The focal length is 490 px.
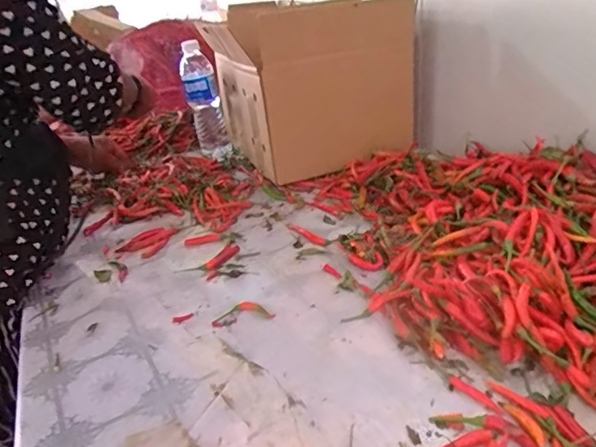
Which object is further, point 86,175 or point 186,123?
point 186,123

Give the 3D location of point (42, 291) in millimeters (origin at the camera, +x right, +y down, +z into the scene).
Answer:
(-319, 85, 616)

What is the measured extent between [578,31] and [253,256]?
51.0 cm

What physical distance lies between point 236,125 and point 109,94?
0.372 metres

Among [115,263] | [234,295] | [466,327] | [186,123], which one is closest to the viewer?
[466,327]

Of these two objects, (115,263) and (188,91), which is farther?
(188,91)

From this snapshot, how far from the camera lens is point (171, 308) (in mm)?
550

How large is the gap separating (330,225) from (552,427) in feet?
1.306

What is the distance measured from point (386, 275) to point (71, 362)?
0.341 meters

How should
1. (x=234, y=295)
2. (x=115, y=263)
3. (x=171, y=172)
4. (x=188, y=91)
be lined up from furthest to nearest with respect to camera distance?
1. (x=188, y=91)
2. (x=171, y=172)
3. (x=115, y=263)
4. (x=234, y=295)

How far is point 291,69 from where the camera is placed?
2.477 ft

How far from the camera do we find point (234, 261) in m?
0.628

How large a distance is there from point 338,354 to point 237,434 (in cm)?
12.3

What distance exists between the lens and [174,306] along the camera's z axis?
0.554 metres

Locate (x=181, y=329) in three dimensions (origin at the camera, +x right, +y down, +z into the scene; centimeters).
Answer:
(-12.3, 11.1, 51.8)

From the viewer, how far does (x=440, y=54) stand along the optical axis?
841mm

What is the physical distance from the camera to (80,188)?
88.3cm

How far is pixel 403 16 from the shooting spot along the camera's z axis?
0.758m

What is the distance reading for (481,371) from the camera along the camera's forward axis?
1.406 ft

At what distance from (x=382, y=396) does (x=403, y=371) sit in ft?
0.121

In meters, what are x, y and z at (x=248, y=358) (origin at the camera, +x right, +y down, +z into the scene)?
(-0.047, 0.128, 0.465)

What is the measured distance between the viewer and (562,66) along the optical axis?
667mm
